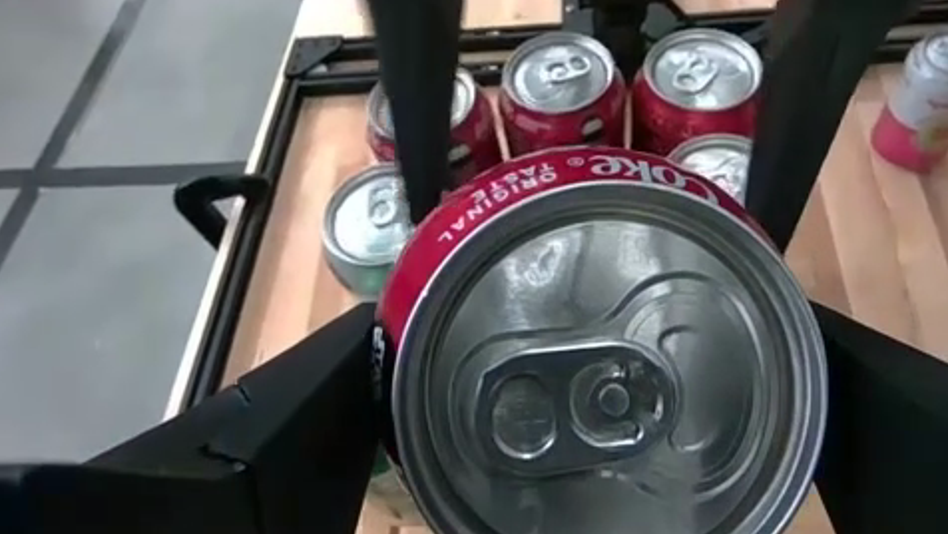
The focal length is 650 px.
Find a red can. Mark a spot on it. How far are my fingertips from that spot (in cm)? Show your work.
Where the fingertips would meet: at (585, 333), depth ≈ 11.0 cm
Red can: at (564, 102), depth ≈ 30.7 cm
Forward = object depth − fingertip depth = 30.7 − 11.0 = 19.7 cm
Right of the fingertips ≈ 0.8 cm
Down from the fingertips ≈ -7.5 cm
Distance = √(forward² + right² + down²) = √(19.7² + 0.8² + (-7.5)²) = 21.1 cm
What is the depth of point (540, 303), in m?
0.091
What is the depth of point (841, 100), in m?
0.130
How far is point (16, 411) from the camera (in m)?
1.506
